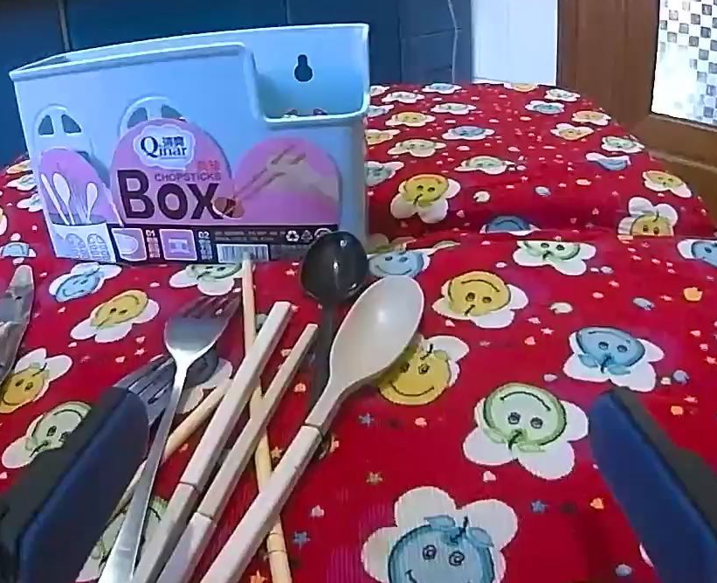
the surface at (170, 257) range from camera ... 26.7 cm
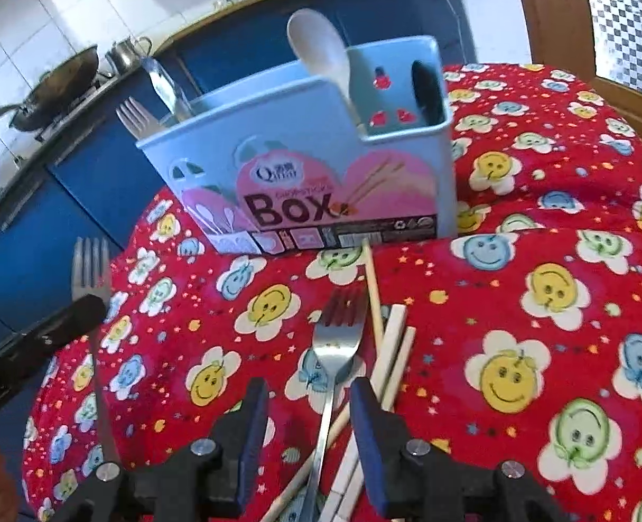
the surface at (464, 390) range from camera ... 11.8 cm
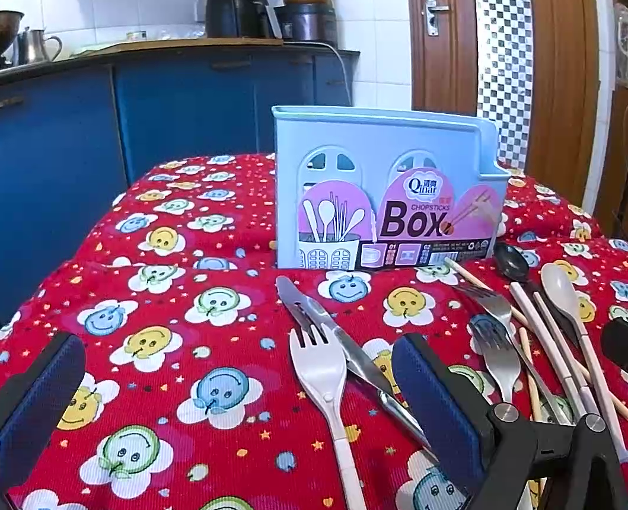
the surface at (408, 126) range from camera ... 22.5 cm
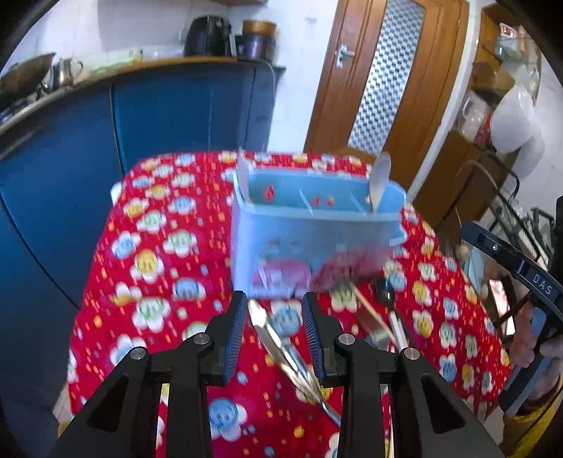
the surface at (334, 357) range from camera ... 6.9 cm
